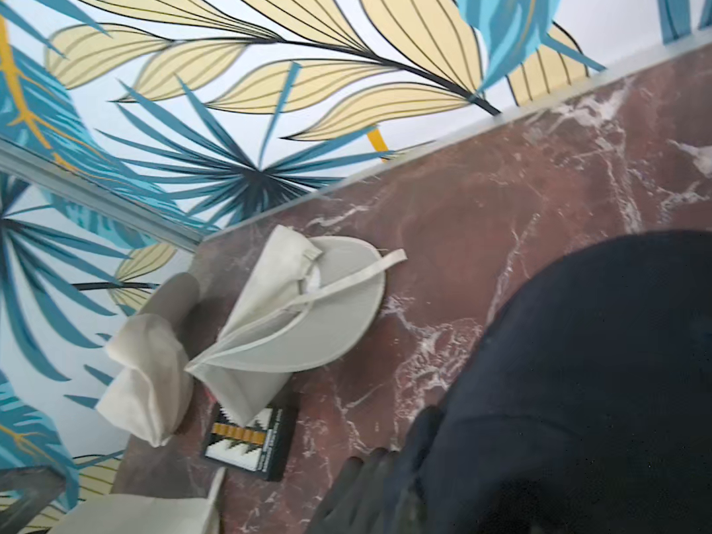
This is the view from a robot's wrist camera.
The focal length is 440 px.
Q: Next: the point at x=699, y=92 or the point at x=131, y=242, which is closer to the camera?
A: the point at x=699, y=92
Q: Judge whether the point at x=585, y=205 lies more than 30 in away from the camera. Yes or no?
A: no
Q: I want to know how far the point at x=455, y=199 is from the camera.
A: 17.2 in
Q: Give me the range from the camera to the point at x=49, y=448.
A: 30.2 in
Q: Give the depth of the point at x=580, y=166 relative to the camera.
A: 13.5 in
